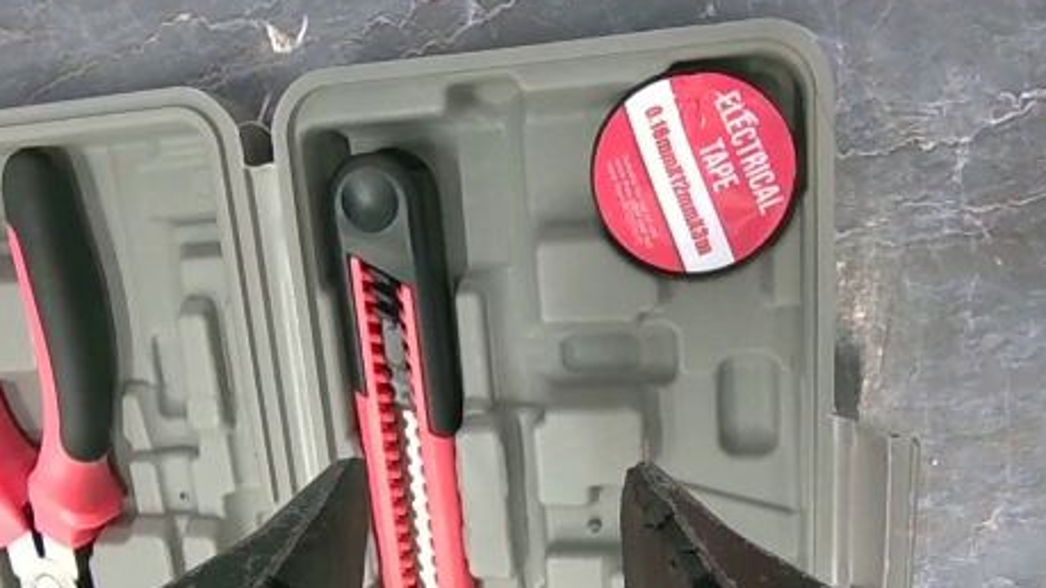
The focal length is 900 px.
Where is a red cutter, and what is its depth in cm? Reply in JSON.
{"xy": [383, 192], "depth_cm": 20.5}
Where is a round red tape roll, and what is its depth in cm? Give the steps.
Location: (693, 151)
Edges: (593, 172), (796, 172)
Size in pixels = 796 - 593 = 203 px
Real size ≈ 4.2 cm
Distance from the camera = focal length * real size / size in pixels = 900 * 4.2 / 203 = 18.6 cm
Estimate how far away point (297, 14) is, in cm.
22.0
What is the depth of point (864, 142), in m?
0.198
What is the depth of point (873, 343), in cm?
20.9
